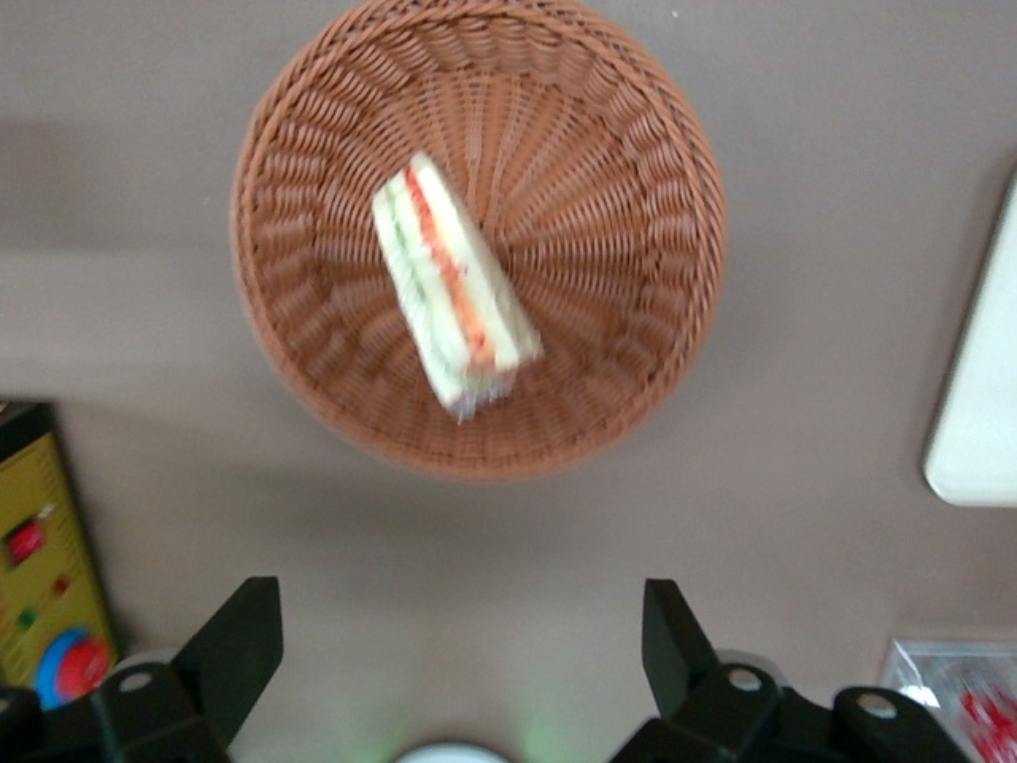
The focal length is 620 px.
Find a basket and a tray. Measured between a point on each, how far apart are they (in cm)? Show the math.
Basket: pixel (636, 177), depth ~ 38.8 cm
Tray: pixel (978, 414), depth ~ 45.7 cm
Difference across the image ~ 30.9 cm
Depth difference = 45.7 - 38.8 = 6.9 cm
Straight-line distance = sqrt(difference across the image**2 + depth difference**2) = sqrt(30.9**2 + 6.9**2) = 31.7 cm
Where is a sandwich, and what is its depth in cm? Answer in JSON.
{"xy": [453, 286], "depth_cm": 32.9}
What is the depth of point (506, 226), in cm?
39.5
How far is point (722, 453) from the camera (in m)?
0.475
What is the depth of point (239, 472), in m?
0.488
